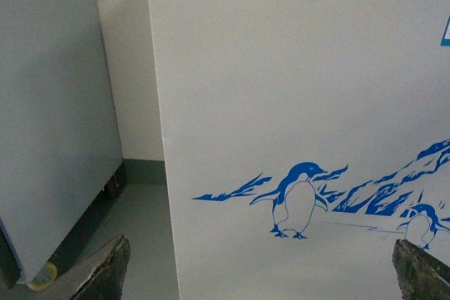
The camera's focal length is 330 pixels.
[request] Forward gap along the tool axis between gripper tips and the penguin decal seen at column 422, row 228? Reply in plain English.
[reply] 26.4 centimeters along the approach axis.
[request] On which side, left or right, of the fingers is the penguin decal seen at column 422, row 228? Reply in plain English.
[reply] The answer is right.
